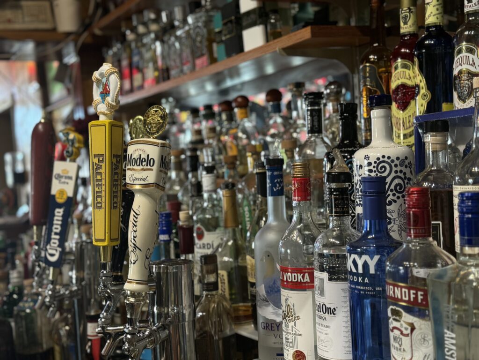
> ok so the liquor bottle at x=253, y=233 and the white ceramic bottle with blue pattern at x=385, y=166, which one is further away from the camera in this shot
the liquor bottle
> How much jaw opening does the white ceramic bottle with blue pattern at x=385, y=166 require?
0.09 m
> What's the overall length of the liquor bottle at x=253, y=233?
0.34 m
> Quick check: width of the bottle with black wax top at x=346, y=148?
0.07 m
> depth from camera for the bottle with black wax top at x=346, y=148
1.47 m
